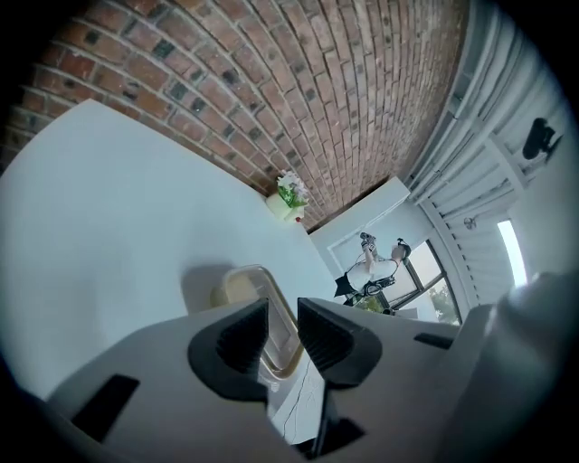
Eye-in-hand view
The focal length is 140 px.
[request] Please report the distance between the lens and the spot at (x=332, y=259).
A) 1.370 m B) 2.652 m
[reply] A) 1.370 m
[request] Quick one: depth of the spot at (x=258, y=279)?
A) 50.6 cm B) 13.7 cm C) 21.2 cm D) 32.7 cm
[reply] C) 21.2 cm
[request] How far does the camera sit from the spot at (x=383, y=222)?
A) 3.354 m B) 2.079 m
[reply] B) 2.079 m
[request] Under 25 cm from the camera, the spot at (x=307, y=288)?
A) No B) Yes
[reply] A) No
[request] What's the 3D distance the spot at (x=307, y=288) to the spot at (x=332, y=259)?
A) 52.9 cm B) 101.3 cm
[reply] B) 101.3 cm
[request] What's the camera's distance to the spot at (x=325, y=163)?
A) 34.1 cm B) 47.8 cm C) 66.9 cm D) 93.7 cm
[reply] C) 66.9 cm
